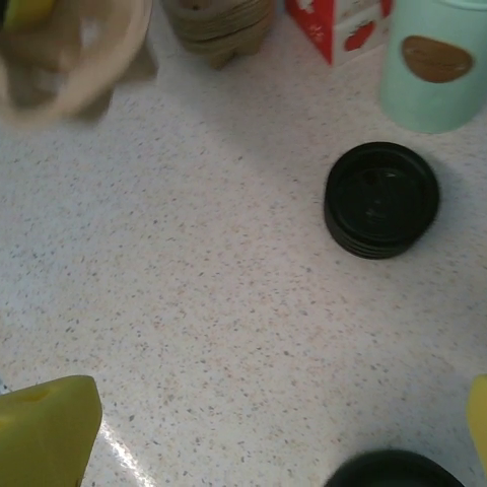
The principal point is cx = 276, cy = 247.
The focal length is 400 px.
Where in 3D space is the black lid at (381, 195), relative to the camera? Use the camera axes x right, y down, z forward and give the answer in centimeters. Answer: (8.7, -4.3, 32.6)
